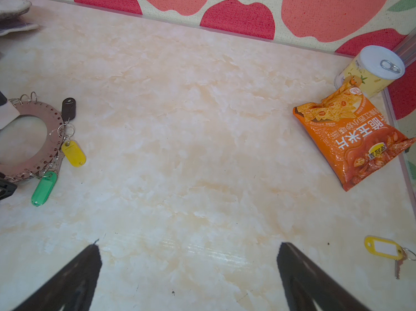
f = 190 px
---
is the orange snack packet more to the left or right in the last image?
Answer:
Right
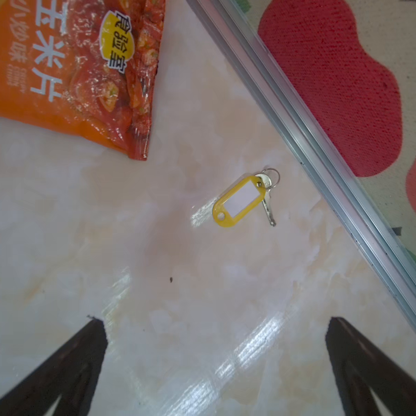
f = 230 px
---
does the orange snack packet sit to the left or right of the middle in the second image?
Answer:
Left
